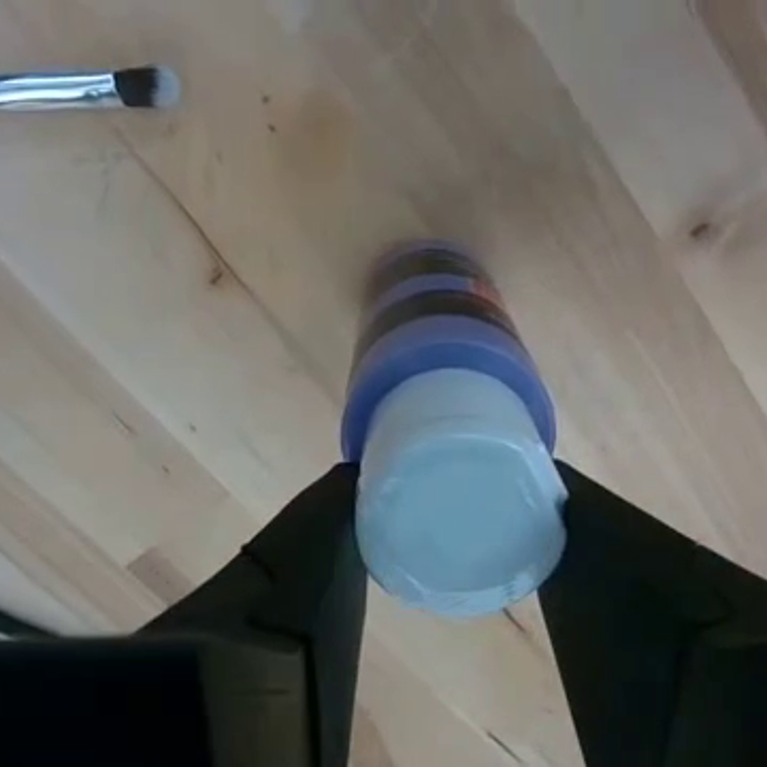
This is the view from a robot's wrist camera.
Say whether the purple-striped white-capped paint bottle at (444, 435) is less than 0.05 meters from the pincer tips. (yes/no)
yes
